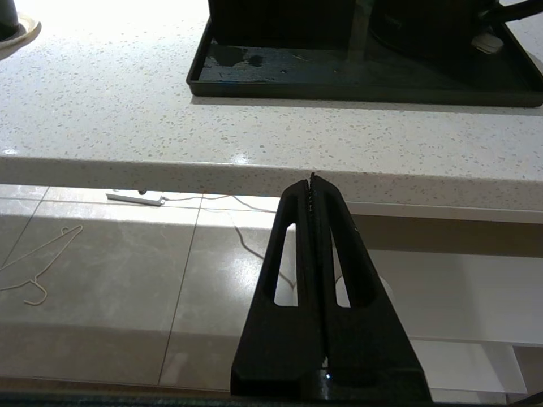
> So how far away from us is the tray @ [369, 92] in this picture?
33.2 cm
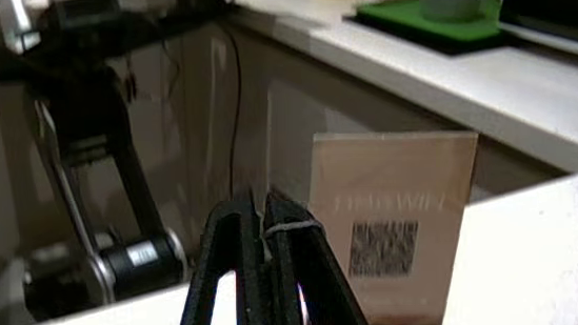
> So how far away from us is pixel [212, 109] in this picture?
178.7 cm
